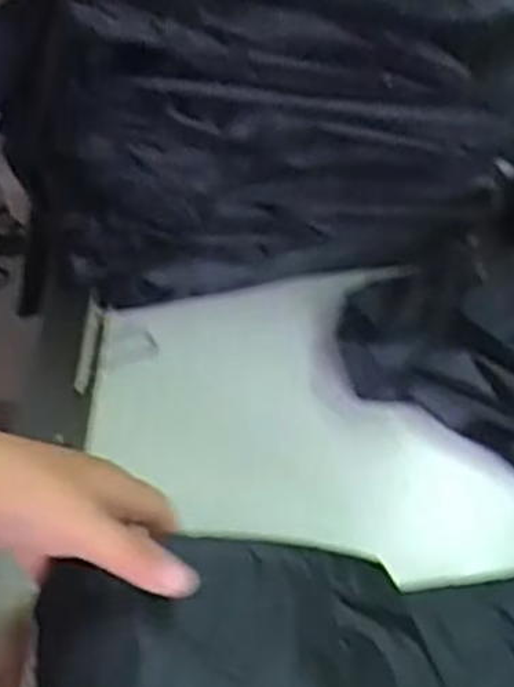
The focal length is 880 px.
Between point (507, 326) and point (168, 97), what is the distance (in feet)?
0.881

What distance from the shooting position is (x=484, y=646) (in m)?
0.465

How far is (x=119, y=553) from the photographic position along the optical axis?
38.0 centimetres

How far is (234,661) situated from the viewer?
37.5 cm

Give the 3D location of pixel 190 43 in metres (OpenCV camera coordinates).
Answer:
(-0.040, -0.178, 0.531)

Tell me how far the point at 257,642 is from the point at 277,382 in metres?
0.248

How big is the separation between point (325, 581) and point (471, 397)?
0.191 m

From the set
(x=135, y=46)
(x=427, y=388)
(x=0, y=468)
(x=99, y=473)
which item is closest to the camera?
(x=0, y=468)

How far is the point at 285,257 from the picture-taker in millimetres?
663

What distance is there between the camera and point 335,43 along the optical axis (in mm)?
557

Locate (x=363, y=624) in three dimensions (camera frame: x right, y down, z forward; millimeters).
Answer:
(50, 134, 423)

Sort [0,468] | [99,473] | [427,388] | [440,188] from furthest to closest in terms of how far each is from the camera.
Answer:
[440,188], [427,388], [99,473], [0,468]

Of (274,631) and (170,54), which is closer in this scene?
(274,631)

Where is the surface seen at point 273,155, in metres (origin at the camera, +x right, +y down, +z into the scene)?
(0.010, -0.126, 0.603)

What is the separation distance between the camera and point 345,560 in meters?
0.458

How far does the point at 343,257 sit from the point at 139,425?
0.203m

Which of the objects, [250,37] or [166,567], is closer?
[166,567]

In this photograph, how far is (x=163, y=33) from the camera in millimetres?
519

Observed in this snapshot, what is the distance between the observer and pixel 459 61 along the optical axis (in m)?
0.578

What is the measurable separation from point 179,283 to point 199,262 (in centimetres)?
2.2

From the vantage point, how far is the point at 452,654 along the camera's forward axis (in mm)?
463

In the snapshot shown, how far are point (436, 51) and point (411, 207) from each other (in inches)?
4.56

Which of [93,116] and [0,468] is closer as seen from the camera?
[0,468]
